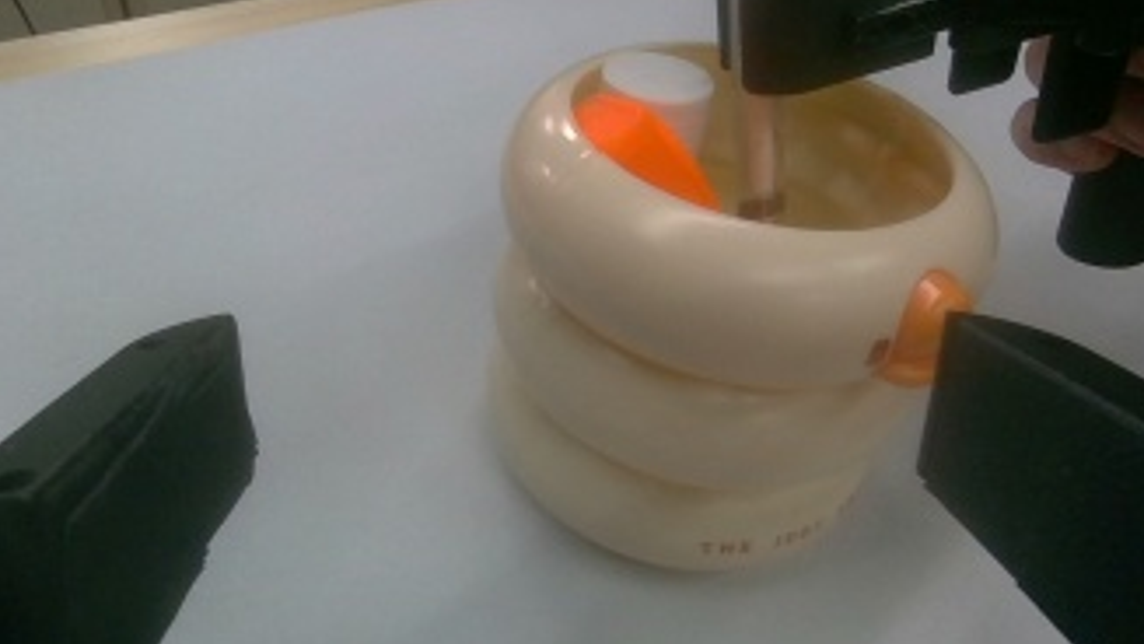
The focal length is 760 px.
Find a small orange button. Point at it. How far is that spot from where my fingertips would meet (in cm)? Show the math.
Where the fingertips would meet: at (576, 348), depth ~ 11.4 cm
Small orange button: at (911, 348), depth ~ 13.0 cm
Ahead = object depth - fingertip depth = 13.0 - 11.4 = 1.6 cm
Right of the fingertips ~ 5.9 cm
Down from the fingertips ~ 0.1 cm
Distance = sqrt(ahead**2 + right**2 + down**2) = sqrt(1.6**2 + 5.9**2 + 0.1**2) = 6.1 cm
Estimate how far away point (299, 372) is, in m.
0.230
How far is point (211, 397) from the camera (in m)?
0.078
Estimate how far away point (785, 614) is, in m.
0.182
